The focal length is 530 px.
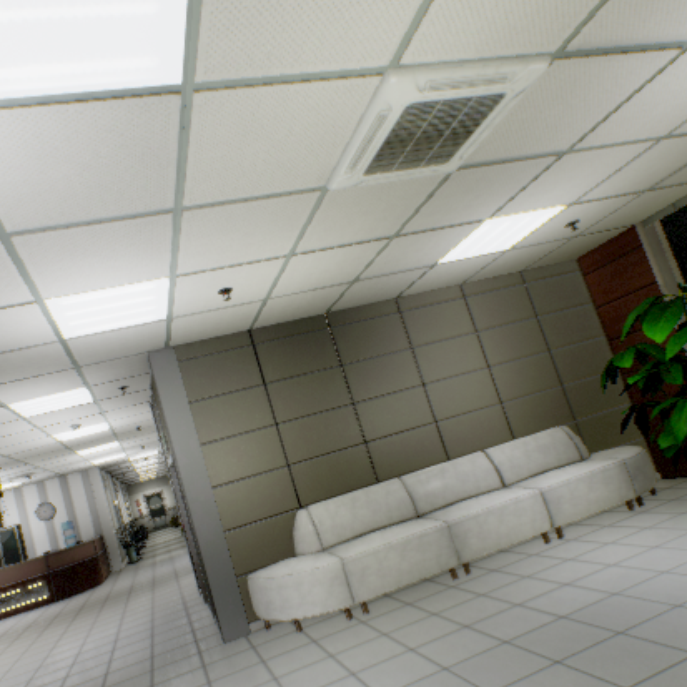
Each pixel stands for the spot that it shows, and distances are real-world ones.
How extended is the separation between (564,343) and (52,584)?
40.5ft

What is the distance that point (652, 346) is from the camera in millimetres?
6474

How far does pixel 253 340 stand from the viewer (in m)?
6.34

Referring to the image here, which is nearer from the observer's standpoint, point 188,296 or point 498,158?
point 498,158

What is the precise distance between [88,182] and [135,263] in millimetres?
1072

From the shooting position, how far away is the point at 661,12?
10.4 ft

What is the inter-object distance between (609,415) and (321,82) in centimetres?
672

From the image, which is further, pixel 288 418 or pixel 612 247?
pixel 612 247

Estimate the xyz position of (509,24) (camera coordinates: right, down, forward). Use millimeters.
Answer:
(754, -1477, 2794)

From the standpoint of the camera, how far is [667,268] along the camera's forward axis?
7.33 metres

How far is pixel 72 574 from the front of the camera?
1207 cm

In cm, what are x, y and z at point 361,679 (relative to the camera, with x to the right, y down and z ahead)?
(13, 241, 362)

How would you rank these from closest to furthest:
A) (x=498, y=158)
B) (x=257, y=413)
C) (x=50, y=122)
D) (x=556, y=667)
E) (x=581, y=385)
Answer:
(x=50, y=122)
(x=556, y=667)
(x=498, y=158)
(x=257, y=413)
(x=581, y=385)

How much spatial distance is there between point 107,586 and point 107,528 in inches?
143

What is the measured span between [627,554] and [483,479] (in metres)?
1.85

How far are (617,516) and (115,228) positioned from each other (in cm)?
611

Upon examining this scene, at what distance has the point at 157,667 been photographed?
16.3 ft

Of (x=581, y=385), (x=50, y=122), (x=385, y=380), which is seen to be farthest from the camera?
(x=581, y=385)

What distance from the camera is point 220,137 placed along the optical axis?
2773 mm

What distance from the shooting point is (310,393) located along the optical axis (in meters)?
6.39

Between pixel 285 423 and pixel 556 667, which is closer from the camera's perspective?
pixel 556 667

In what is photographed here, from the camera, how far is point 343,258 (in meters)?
5.08

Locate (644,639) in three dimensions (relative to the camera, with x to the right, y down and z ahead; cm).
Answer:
(180, 181, 330)
